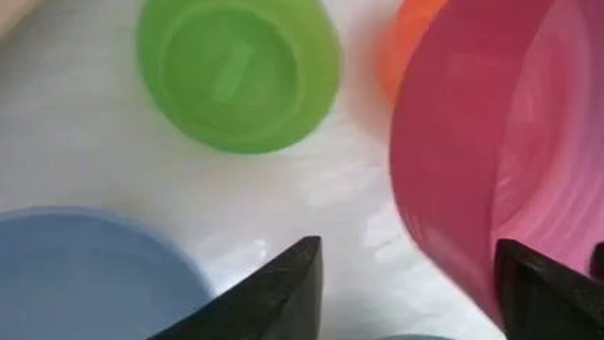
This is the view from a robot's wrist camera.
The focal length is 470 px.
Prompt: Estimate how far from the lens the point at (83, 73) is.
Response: 29.8 cm

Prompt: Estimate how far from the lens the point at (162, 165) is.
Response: 30.8 cm

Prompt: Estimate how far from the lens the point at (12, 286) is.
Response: 27.6 cm

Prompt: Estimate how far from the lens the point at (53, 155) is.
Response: 28.9 cm

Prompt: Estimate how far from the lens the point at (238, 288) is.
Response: 8.0 cm

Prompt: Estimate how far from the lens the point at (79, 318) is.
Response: 28.5 cm

